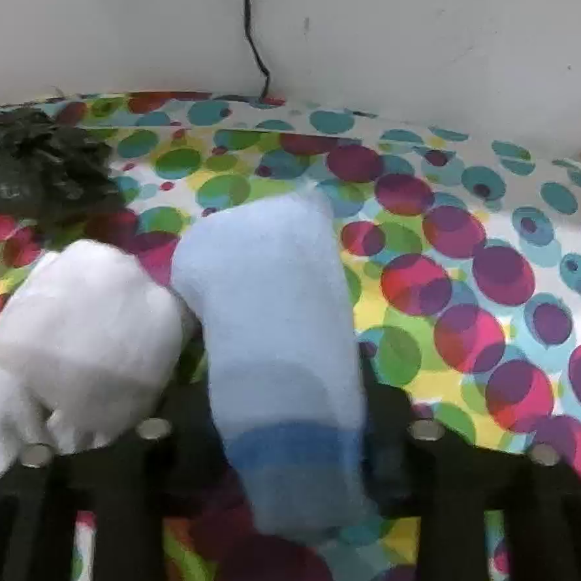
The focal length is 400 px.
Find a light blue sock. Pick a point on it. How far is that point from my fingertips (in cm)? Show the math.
Where the fingertips would meet: at (291, 356), depth ≈ 12.9 cm
Light blue sock: at (257, 270), depth ≈ 9.8 cm
Ahead = object depth − fingertip depth = 9.8 − 12.9 = -3.1 cm
Right of the fingertips ≈ -0.9 cm
Down from the fingertips ≈ -3.1 cm
Total distance = √(ahead² + right² + down²) = √((-3.1)² + (-0.9)² + (-3.1)²) = 4.5 cm
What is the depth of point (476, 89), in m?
0.19
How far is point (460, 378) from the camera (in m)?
0.12
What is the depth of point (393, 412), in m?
0.08
